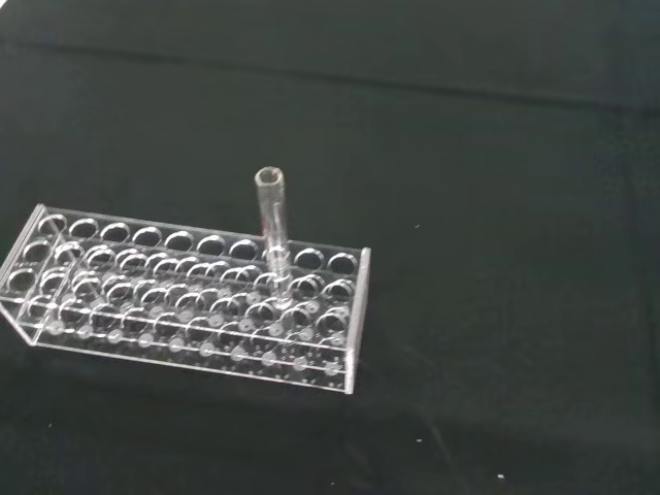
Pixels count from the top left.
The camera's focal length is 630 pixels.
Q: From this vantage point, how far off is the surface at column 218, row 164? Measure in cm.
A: The camera is 59.1 cm from the surface at column 218, row 164.
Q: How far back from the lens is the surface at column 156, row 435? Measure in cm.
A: Close to 44.0 cm.
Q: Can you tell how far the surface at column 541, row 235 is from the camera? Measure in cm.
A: 54.5 cm or so.
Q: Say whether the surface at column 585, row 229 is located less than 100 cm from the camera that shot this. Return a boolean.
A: true
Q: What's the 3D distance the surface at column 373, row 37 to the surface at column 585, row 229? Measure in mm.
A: It comes to 322 mm.
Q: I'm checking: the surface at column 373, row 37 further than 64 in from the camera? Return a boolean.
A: false
